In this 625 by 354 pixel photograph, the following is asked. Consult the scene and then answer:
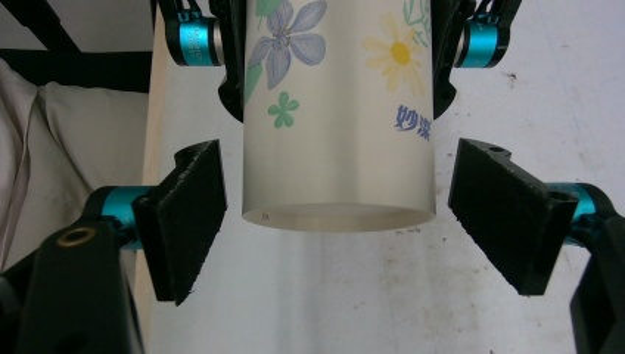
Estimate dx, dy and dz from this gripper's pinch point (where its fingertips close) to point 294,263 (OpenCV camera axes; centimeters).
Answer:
(-2.0, 4.7, 8.5)

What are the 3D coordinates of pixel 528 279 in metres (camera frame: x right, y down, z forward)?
(0.050, 0.024, 0.074)

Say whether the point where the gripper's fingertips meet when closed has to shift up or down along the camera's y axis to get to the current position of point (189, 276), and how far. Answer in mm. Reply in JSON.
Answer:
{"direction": "down", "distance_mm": 18}

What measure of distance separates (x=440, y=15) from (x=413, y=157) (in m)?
0.05

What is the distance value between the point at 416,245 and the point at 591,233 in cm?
14.0

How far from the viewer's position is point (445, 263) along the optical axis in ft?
0.66

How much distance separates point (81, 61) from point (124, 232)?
0.53 m

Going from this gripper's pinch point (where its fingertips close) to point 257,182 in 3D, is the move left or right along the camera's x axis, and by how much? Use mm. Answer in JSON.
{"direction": "left", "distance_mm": 23}

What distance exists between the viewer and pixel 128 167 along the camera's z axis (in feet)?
1.11

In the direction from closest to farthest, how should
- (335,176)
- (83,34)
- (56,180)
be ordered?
(335,176), (56,180), (83,34)

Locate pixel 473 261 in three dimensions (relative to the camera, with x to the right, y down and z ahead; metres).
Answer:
(0.102, 0.054, 0.202)

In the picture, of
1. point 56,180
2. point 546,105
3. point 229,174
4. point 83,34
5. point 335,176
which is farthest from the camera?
point 83,34

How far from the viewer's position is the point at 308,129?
79mm

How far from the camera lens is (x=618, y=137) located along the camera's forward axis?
232mm

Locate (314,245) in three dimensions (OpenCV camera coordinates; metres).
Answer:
(0.002, 0.043, 0.201)

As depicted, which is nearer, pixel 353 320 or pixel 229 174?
pixel 353 320

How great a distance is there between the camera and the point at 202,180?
0.09m

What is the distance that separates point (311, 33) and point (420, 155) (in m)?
0.04

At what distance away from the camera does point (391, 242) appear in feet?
0.67

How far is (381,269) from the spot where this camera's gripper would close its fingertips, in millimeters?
106

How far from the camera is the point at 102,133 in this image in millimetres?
344

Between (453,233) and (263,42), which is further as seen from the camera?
(453,233)

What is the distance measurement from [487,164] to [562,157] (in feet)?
0.63

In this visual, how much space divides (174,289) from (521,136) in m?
0.25

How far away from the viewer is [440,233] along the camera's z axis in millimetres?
206

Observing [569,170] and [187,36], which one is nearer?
[187,36]

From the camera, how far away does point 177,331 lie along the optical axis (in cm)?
18.4
